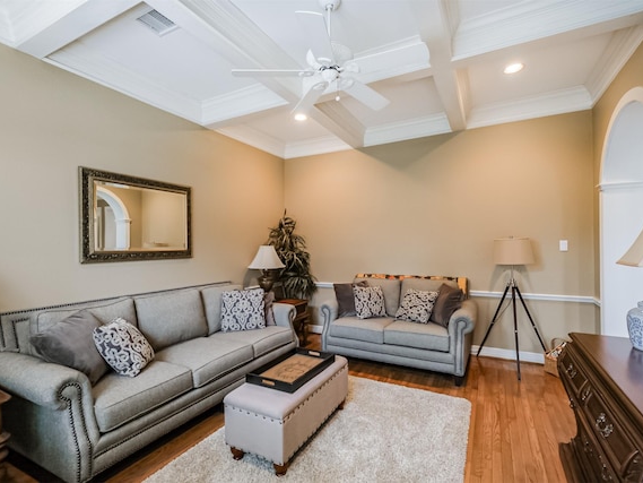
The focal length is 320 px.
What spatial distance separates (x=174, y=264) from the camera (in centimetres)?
349

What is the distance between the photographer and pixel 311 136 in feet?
15.7

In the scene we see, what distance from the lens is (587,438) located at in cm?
171

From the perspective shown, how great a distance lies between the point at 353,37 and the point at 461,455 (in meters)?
3.09

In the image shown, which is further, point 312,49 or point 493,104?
point 493,104

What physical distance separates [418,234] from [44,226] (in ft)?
12.8

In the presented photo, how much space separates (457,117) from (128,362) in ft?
12.7

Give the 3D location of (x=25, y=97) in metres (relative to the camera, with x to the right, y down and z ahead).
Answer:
(-2.20, -1.07, 2.38)

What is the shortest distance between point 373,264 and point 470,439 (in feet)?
8.55

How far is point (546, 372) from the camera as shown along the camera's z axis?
3407 mm

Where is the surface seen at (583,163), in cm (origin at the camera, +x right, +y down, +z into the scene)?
(285, -85, 346)

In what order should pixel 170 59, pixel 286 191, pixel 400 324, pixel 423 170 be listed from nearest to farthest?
1. pixel 170 59
2. pixel 400 324
3. pixel 423 170
4. pixel 286 191

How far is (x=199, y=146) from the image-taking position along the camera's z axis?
377 centimetres

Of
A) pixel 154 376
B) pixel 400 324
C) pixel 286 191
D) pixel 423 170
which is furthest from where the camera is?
pixel 286 191

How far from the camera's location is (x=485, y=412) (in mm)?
2638

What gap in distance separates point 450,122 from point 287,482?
3797mm

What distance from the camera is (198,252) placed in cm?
378

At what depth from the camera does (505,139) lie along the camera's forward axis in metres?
3.82

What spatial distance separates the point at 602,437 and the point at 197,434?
8.02ft

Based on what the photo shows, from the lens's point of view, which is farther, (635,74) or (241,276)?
(241,276)

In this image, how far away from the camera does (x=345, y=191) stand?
4.81 m

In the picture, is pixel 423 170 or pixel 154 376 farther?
pixel 423 170

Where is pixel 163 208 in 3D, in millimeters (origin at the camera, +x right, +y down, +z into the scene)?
(-1662, -345, 3357)
